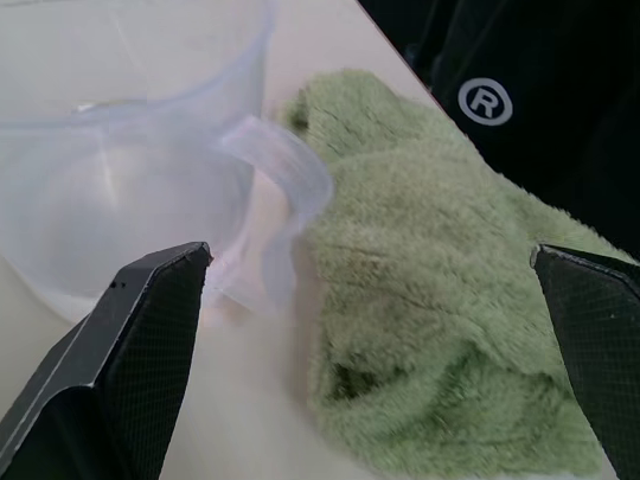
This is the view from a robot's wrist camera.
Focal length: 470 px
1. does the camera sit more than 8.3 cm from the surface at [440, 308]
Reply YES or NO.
YES.
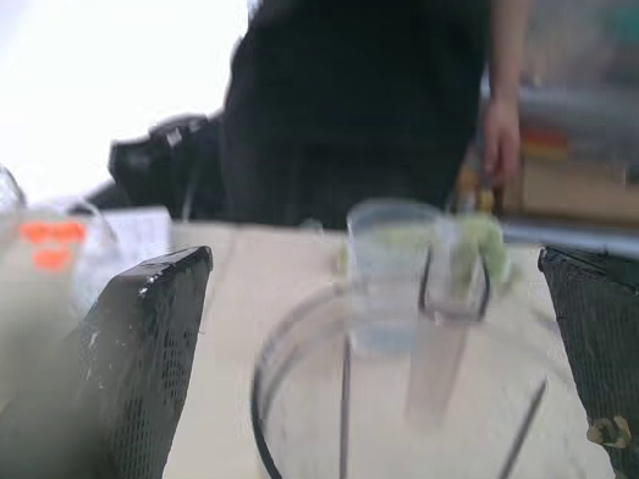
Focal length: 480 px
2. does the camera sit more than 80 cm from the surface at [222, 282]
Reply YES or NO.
NO.
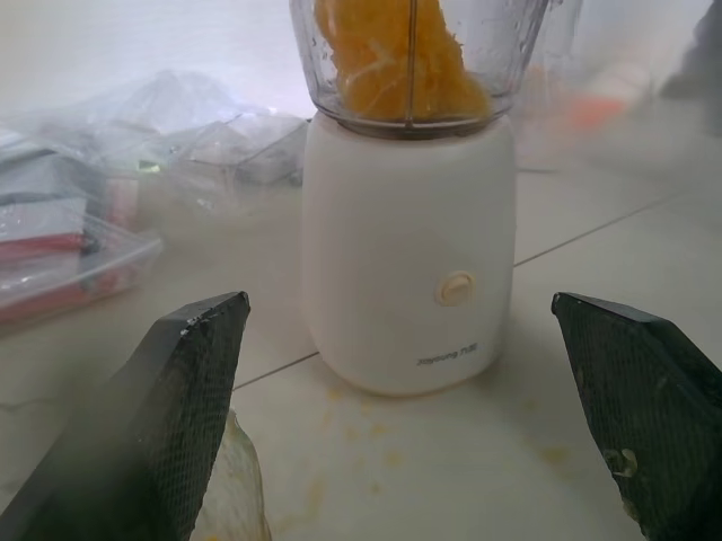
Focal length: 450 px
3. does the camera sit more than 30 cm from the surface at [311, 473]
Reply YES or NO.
NO.
